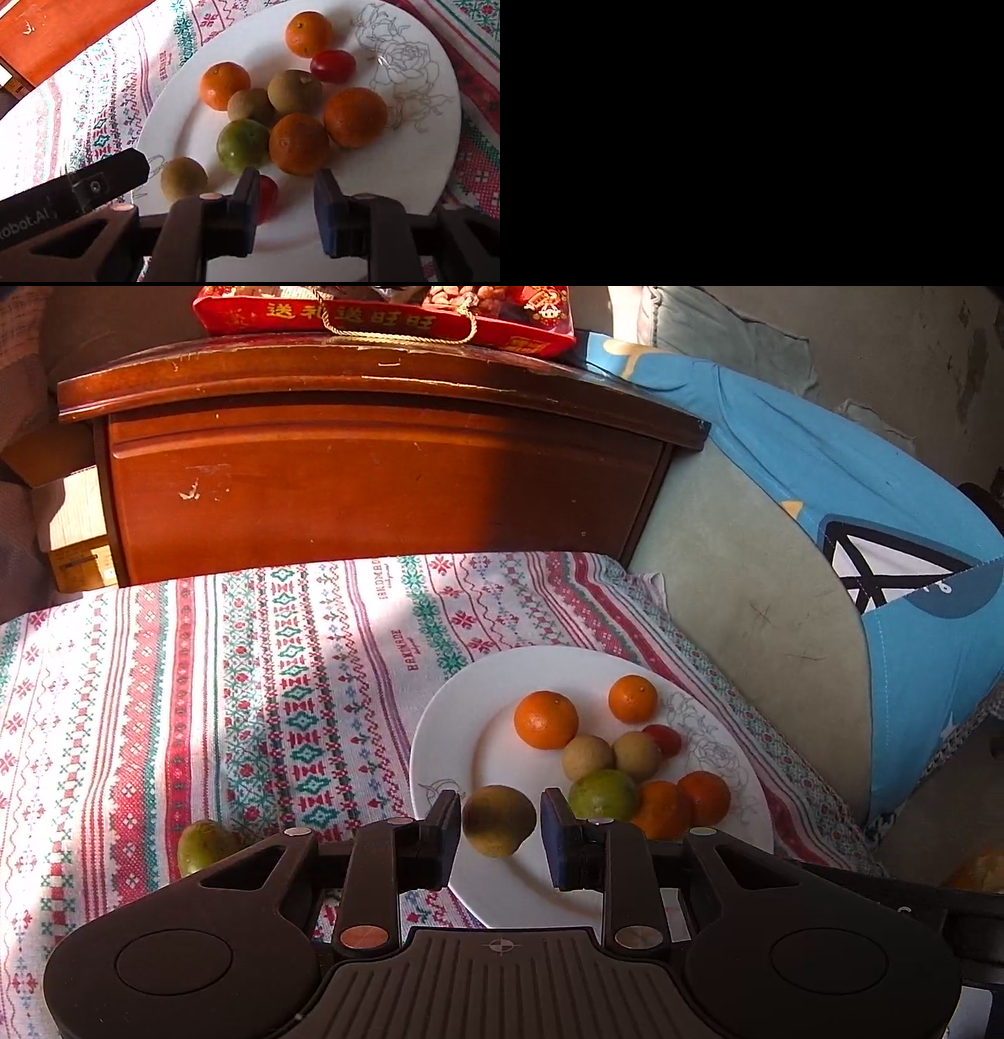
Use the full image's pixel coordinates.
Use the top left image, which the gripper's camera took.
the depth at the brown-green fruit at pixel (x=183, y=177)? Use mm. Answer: About 204 millimetres from the camera.
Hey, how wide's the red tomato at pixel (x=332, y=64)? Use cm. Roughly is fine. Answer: 3 centimetres, roughly.
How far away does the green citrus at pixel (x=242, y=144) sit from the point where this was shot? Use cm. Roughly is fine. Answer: 21 centimetres.
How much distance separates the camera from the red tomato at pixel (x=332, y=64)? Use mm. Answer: That's 232 millimetres.
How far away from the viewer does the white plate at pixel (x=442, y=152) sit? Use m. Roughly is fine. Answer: It's roughly 0.18 metres from the lens.
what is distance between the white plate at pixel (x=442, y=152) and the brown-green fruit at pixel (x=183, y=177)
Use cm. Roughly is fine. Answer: Estimated: 13 centimetres.
